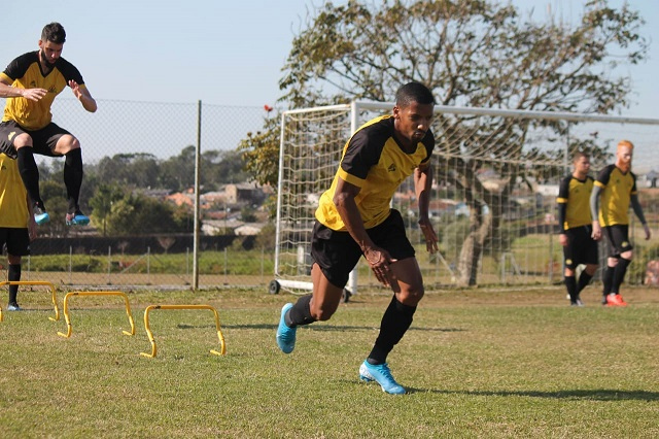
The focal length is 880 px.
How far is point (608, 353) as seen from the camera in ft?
26.9

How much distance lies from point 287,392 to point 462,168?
13.9 meters

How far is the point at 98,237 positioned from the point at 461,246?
8.12m

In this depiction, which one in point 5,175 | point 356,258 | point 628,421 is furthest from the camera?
point 5,175

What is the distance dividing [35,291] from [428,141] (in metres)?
8.86

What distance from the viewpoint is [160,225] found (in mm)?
16469

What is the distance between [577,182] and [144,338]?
825cm

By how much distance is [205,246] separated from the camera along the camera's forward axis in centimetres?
1670

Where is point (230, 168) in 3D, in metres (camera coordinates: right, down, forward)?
(-1.99, -1.02, 17.66)

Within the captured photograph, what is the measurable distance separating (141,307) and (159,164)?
447 cm

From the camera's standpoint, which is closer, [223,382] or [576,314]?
[223,382]

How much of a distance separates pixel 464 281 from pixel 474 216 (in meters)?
1.46

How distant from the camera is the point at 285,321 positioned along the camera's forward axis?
6.67 metres

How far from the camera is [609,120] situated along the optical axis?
17781 mm

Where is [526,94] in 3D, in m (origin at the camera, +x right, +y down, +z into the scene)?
(4.98, -3.16, 22.20)

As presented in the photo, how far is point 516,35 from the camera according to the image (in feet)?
72.6

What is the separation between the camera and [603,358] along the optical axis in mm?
7922

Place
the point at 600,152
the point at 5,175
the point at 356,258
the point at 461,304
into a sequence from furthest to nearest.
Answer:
the point at 600,152 > the point at 461,304 > the point at 5,175 > the point at 356,258

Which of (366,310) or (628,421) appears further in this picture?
(366,310)

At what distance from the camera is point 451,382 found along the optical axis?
21.0 feet

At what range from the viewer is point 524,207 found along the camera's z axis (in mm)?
19562

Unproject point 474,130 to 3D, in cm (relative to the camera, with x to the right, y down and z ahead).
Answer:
(308, -190, 1872)

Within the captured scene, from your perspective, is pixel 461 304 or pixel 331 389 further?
pixel 461 304
